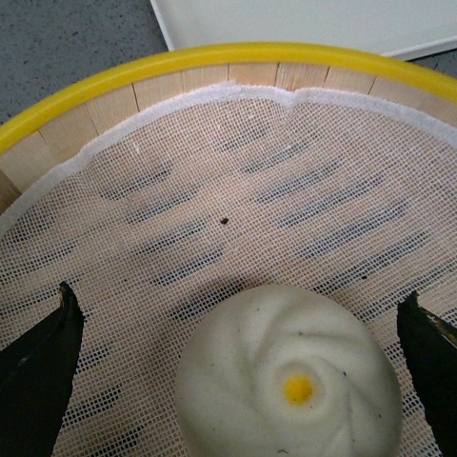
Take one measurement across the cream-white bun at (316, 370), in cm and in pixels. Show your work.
Physical size ≈ 5.3 cm
Edge pixels: (177, 370), (393, 370)
Apparent size = 393 - 177 = 216 px
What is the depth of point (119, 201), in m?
0.144
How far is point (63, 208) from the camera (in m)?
0.139
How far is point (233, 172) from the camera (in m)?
0.148
